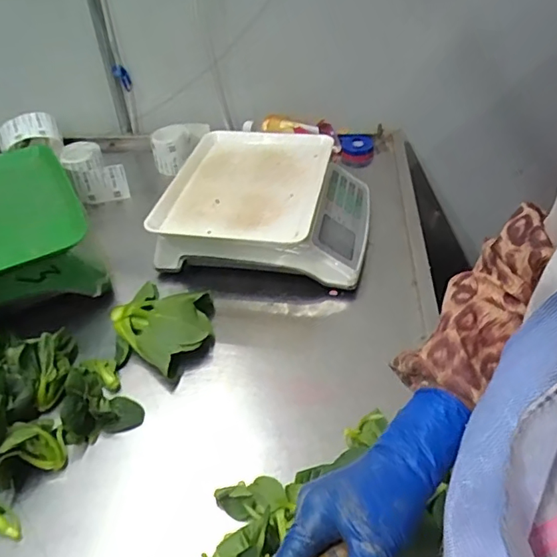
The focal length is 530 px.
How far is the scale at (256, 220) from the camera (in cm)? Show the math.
Edge pixels: (146, 216), (370, 216)
Real size ≈ 32.2 cm
Apparent size = 370 − 146 = 224 px
Distance = focal length × real size / apparent size = 530 × 32.2 / 224 = 76.2 cm
